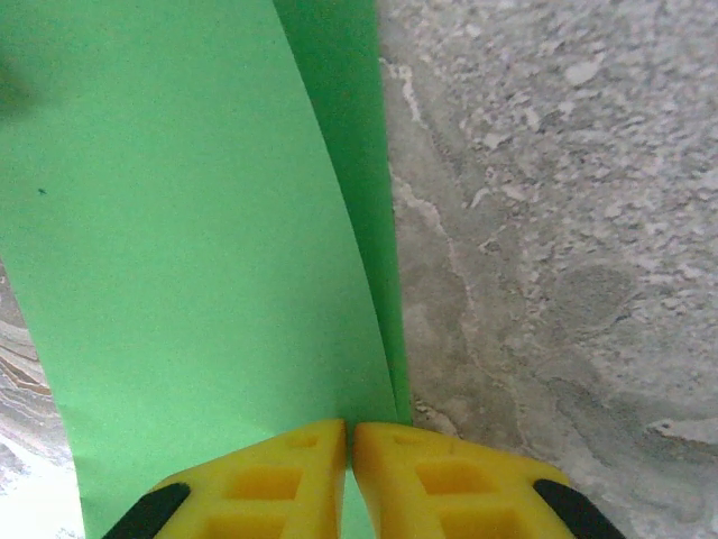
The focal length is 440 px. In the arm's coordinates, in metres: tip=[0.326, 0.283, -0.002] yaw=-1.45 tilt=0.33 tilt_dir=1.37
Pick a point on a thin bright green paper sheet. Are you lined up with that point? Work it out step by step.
Thin bright green paper sheet: at (181, 255)
Spot straight below the gripper: (365, 436)
Gap right in the picture ≈ -0.035 m
Gap up in the picture ≈ 0.040 m
Picture right, in the arm's axes = (cos(yaw), sin(yaw)) = (cos(-1.45), sin(-1.45)) = (0.121, -0.993)
Picture up, in the arm's axes = (-sin(yaw), cos(yaw)) = (0.993, 0.121)
Move = gap right × picture right + gap up × picture up = -0.035 × (0.121, -0.993) + 0.040 × (0.993, 0.121) = (0.035, 0.040) m
New position = tip + move = (0.326, 0.283) + (0.035, 0.040) = (0.361, 0.323) m
Length of the move = √(0.035² + 0.040²) = 0.053 m
Lined up (within 0.02 m)? 0.053 ≥ 0.02, so no
